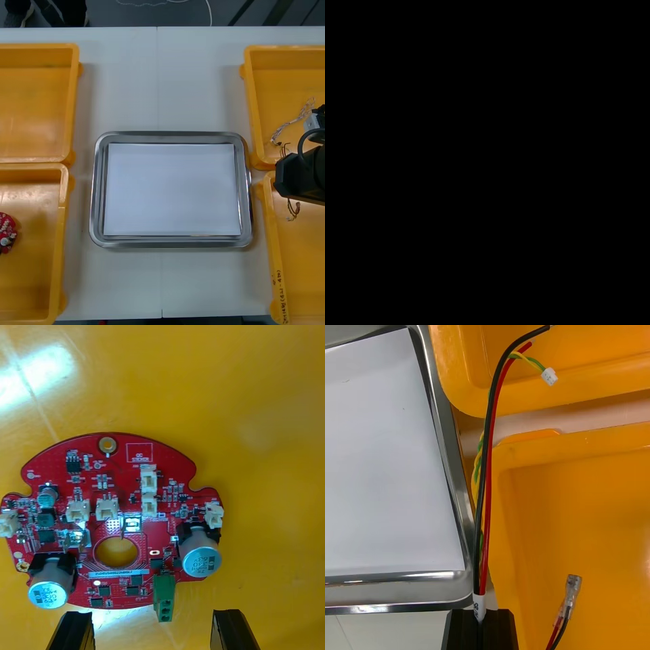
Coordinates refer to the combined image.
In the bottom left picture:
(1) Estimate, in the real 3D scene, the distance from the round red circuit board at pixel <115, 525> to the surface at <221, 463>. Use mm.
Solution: 53
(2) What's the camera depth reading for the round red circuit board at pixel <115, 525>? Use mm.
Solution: 111
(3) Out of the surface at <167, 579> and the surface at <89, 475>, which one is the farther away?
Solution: surface at <167, 579>
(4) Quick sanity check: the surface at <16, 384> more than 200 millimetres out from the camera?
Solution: nope
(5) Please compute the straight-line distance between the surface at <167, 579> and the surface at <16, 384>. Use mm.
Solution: 104
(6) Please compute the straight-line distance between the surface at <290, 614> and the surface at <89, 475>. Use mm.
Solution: 135
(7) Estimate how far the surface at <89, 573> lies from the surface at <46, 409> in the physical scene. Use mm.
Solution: 74
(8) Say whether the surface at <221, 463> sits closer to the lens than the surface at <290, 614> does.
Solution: yep
